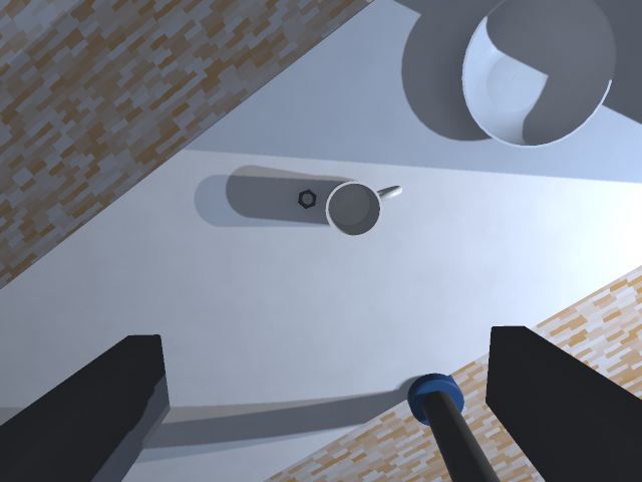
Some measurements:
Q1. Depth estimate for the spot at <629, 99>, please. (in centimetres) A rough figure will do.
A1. 43 cm.

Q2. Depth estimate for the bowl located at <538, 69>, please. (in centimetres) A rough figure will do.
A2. 42 cm.

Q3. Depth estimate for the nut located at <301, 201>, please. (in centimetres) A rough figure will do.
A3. 45 cm.

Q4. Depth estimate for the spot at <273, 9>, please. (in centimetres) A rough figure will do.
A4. 103 cm.

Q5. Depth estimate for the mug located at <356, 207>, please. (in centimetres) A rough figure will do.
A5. 46 cm.

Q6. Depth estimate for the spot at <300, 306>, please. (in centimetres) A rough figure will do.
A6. 50 cm.

